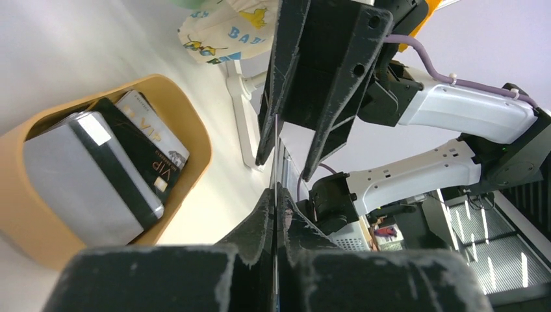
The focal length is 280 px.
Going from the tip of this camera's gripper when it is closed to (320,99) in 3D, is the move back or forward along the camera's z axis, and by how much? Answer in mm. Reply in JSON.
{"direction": "forward", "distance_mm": 74}

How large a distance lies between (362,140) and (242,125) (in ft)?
1.34

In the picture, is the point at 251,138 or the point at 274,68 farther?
the point at 251,138

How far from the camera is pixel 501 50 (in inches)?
25.88

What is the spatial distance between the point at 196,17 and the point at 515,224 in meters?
4.15

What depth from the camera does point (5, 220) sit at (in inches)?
5.54

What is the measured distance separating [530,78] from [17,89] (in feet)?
3.05

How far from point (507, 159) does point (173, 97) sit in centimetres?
43.9

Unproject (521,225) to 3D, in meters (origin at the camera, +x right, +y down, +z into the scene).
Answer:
(2.765, 0.789, 3.182)

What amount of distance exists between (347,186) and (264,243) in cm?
41.7

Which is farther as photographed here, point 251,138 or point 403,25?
point 251,138

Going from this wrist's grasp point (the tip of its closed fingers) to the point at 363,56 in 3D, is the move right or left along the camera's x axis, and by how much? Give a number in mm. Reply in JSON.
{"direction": "right", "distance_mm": 57}

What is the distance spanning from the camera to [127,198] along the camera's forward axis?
0.19m

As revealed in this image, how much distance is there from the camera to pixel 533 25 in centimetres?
63.0

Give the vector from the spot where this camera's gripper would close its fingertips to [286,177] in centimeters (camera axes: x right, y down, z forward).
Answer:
(1.9, 3.3, 54.5)

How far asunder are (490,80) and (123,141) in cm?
81.6

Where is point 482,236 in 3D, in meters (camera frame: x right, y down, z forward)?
(2.646, 1.037, 3.632)

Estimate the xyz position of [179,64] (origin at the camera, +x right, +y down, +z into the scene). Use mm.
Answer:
(-144, -131, 398)

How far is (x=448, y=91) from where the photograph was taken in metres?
0.33

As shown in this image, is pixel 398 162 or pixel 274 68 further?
pixel 398 162

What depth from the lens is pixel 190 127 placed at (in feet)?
1.01

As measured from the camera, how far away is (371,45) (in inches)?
7.25

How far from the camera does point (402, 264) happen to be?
32 mm

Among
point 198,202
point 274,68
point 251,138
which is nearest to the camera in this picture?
point 274,68

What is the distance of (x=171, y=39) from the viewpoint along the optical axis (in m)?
0.40

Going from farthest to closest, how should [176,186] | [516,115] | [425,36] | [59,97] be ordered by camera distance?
[425,36], [516,115], [176,186], [59,97]

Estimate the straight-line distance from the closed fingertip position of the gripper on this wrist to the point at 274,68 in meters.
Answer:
0.08
